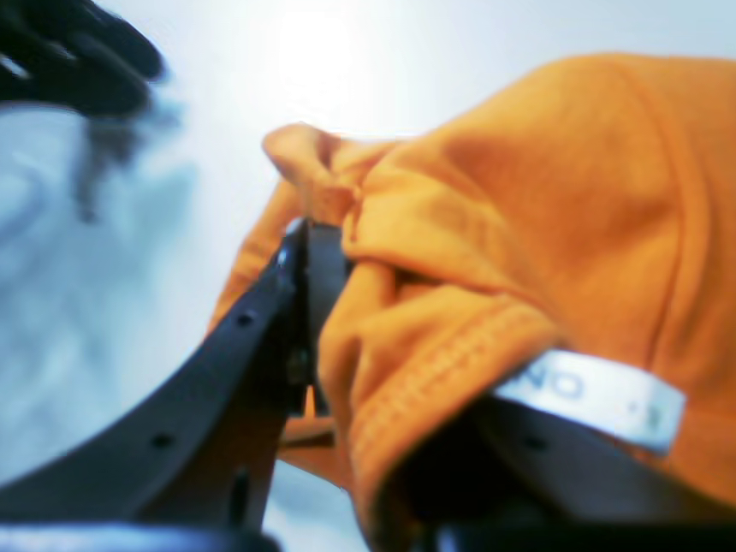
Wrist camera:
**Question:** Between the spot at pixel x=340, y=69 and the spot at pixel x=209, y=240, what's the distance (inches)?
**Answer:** 4.8 in

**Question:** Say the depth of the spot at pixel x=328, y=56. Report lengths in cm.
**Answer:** 27.3 cm

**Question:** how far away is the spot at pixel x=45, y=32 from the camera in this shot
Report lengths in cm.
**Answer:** 23.5 cm

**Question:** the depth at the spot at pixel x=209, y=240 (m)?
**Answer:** 0.260 m

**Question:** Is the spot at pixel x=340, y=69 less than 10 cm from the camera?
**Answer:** nope

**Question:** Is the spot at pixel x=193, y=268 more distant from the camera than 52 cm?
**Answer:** nope

